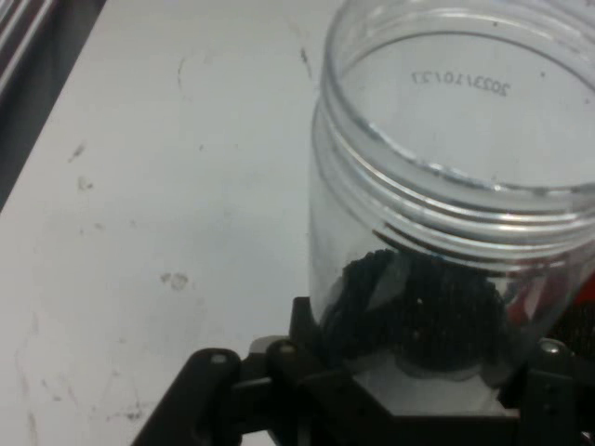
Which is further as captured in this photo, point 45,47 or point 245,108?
point 45,47

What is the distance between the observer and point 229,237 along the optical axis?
0.423m

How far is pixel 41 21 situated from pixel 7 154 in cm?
25.3

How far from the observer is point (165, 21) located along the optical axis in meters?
0.561

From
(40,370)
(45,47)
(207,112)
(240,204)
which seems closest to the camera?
(40,370)

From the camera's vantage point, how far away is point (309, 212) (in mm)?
432

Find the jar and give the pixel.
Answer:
(447,185)

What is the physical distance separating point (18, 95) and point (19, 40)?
68 millimetres

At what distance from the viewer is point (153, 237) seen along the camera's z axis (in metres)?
0.426

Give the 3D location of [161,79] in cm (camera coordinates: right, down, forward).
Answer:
(-12.5, -13.2, 51.8)

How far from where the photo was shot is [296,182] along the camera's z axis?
0.447 meters

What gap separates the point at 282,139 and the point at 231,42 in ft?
0.436

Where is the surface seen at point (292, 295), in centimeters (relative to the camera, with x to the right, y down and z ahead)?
(-0.4, 5.2, 39.5)

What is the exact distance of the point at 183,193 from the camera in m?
0.446

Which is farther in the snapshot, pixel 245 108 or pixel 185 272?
pixel 245 108

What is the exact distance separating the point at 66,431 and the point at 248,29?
15.19 inches

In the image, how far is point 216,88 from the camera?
0.507 m

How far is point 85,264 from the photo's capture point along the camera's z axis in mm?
416
